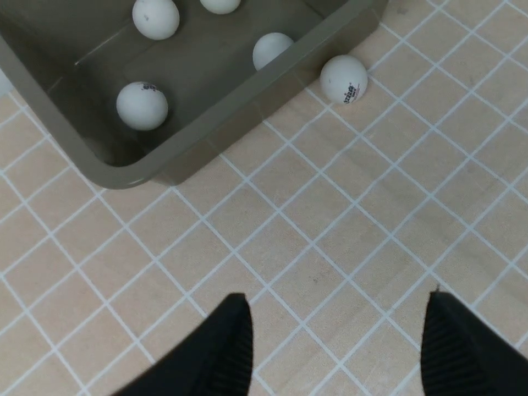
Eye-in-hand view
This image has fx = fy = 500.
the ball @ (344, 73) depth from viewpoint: 15.8 inches
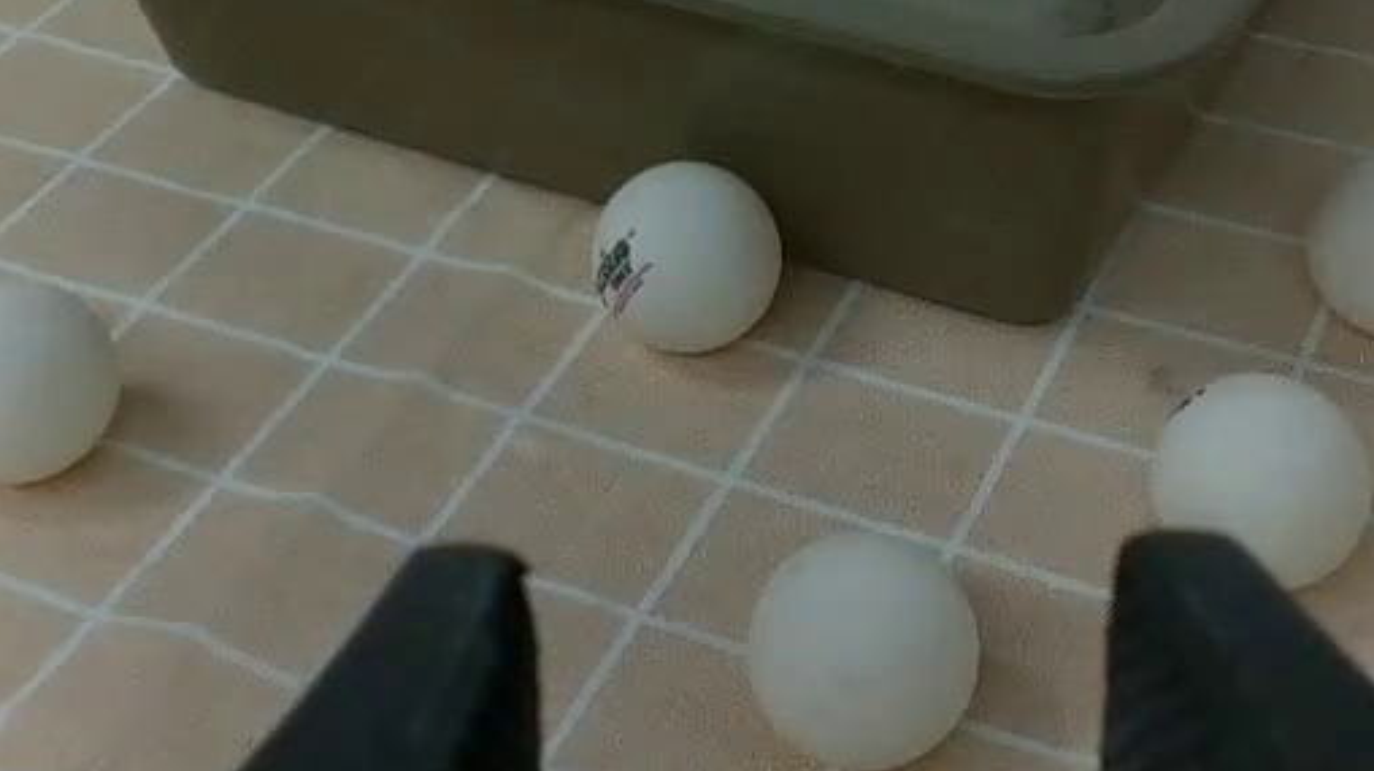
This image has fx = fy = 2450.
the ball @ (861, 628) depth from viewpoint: 16.3 inches
